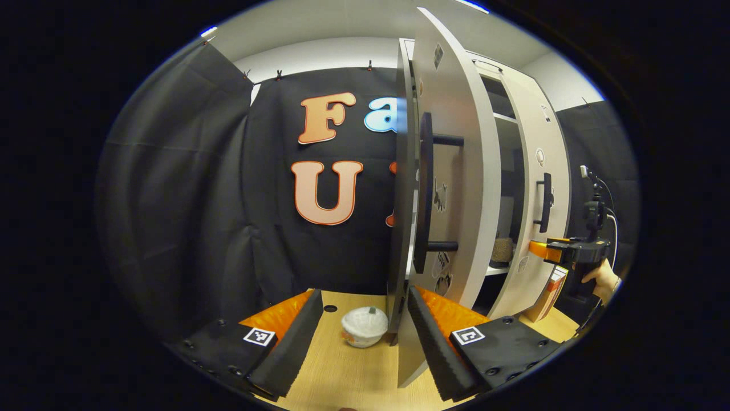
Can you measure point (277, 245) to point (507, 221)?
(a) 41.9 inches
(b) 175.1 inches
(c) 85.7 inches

(a)

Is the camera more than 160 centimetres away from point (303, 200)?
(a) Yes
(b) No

(b)

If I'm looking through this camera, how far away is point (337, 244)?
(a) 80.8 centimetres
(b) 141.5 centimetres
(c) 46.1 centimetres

(a)

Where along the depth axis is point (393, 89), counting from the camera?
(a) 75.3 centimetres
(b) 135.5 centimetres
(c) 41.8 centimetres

(a)

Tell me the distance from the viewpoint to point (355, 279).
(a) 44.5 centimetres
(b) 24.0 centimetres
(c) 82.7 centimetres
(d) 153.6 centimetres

(c)

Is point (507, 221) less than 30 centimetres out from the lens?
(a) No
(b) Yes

(a)

